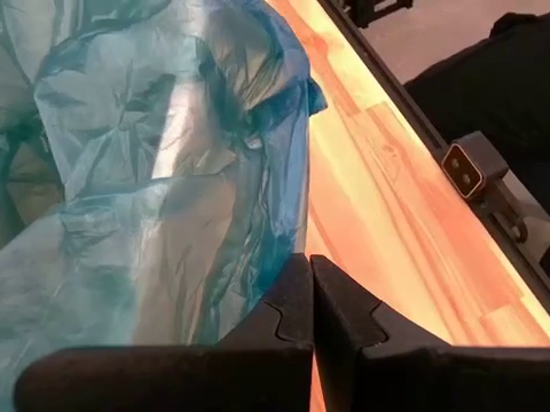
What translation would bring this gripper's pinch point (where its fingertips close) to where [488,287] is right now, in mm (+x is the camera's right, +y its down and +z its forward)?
(177, 52, 213)

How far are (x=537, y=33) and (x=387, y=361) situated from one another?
0.65 meters

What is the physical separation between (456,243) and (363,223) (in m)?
0.09

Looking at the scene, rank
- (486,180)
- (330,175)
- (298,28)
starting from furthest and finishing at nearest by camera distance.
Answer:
(298,28), (330,175), (486,180)

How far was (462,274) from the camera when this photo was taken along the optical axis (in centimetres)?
33.1

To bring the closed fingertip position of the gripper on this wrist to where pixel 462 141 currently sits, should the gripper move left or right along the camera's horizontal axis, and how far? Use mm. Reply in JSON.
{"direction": "right", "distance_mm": 155}

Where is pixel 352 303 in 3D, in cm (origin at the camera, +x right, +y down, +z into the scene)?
(1.5, 1.9, 7.3)

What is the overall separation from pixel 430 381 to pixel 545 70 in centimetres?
63.3

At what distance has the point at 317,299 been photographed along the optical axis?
0.275 ft

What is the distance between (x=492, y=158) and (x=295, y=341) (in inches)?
12.67

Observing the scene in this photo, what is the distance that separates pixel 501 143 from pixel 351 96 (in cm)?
28.2

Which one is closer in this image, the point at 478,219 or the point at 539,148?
the point at 478,219

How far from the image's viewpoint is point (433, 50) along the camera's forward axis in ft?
4.19

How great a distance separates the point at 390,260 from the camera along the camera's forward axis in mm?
348

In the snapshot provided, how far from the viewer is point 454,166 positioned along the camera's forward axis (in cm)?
34.3

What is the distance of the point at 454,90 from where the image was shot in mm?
552

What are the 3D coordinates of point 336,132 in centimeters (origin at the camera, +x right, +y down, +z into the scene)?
(6.8, -8.2, 41.3)

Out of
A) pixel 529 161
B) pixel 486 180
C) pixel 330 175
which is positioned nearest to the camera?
pixel 486 180

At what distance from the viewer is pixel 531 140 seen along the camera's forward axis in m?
0.54

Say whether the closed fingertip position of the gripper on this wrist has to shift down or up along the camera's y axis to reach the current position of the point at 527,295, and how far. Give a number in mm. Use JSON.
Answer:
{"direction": "down", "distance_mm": 58}

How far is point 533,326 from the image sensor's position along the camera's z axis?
304 millimetres

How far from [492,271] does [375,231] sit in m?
0.11

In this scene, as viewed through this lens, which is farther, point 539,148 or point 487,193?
point 539,148

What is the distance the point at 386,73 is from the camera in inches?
17.08

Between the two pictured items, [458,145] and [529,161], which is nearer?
[458,145]

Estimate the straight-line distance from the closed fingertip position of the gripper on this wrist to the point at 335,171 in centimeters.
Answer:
29.6

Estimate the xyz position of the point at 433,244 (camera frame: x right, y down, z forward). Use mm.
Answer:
(150, 36, 346)
